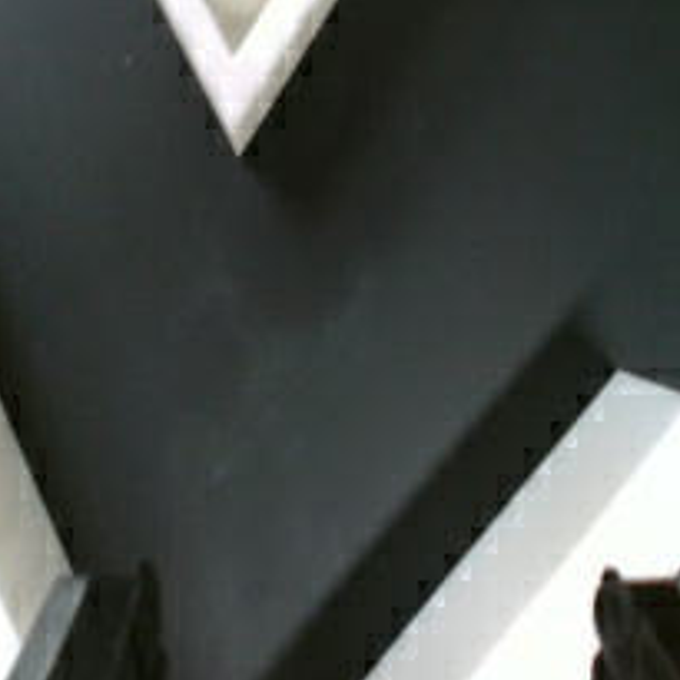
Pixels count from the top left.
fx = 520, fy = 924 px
1. Which is at a greater distance from the camera, the white strip @ (615, 519) or the surface at (127, 615)?
The white strip @ (615, 519)
2. Are the camera and the surface at (608, 336) less than 33 cm apart?
Yes
3. what depth is the surface at (592, 432) at
(in centimetres) A rough figure will do.
15 cm
4. Report the point-to-point distance between the white strip @ (615, 519) and the surface at (48, 403). (in centimetres) A rough figure will do.
14 cm
5. Give me the direct distance from the surface at (157, 184) to the surface at (419, 207). (in centimetres) A rough figure will do.
7 cm
6. Compute the norm of the vector from the surface at (204, 220) to the surface at (127, 615). (in centimetres) A rough figure will do.
8 cm
